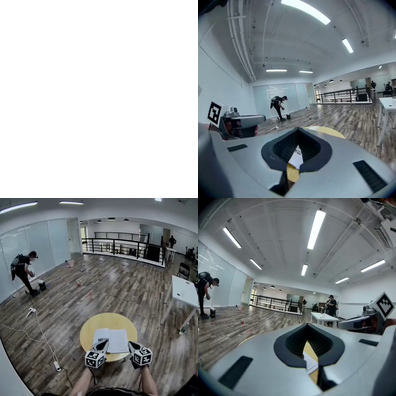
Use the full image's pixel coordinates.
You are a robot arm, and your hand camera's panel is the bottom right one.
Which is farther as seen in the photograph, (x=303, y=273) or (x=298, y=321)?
(x=303, y=273)

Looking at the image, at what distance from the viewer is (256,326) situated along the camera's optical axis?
1692 millimetres

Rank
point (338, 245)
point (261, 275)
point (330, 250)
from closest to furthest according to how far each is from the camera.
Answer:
point (338, 245), point (330, 250), point (261, 275)

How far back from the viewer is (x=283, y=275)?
4.795 meters

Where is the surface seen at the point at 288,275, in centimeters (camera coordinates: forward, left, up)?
(480.3, 76.0, 176.8)

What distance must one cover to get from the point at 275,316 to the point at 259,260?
13.359ft

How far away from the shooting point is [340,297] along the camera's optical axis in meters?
4.753

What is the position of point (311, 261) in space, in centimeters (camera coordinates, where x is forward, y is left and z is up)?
(317.6, -83.2, 215.6)

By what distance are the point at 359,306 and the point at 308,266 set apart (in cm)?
470.7

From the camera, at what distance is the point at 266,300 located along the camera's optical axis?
5160mm

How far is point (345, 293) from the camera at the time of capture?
411.7 centimetres

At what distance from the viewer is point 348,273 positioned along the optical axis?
2742 mm

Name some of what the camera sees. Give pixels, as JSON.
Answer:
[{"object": "book", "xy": [310, 362]}]

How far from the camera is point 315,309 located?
5497 millimetres

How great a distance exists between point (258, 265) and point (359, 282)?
7.014 m

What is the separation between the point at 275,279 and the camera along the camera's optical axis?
15.711 feet

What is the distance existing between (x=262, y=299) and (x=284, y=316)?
309.1cm

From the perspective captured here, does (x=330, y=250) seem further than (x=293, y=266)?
No
